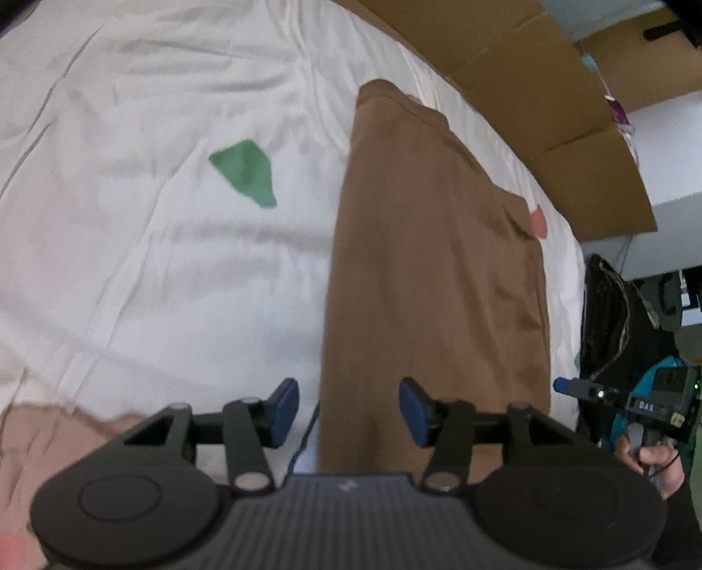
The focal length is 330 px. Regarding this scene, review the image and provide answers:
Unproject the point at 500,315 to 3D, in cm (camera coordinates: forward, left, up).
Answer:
(28.4, -14.8, -0.9)

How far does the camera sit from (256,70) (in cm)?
19.0

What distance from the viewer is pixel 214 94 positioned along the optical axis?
17.2 centimetres

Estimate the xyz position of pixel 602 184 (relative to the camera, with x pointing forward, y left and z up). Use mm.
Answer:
(367, -412, 198)

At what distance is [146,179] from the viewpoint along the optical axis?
15.0 cm

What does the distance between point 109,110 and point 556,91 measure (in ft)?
1.703

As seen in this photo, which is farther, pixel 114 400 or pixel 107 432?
pixel 114 400

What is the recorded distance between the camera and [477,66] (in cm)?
33.7

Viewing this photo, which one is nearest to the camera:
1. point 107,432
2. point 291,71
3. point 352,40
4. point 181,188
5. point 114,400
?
point 107,432

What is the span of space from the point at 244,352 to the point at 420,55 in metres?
0.469

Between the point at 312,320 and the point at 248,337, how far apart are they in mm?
41

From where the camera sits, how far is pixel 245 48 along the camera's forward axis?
0.600ft

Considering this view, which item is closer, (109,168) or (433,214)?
(109,168)

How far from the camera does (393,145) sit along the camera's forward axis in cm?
23.1

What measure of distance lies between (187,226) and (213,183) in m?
0.032

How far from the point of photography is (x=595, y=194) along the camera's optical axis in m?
0.389

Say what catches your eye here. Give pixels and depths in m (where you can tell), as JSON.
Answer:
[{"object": "folded brown garment", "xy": [434, 272]}, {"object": "white bedsheet", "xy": [153, 262], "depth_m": 0.154}]

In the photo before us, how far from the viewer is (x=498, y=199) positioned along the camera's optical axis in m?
0.306
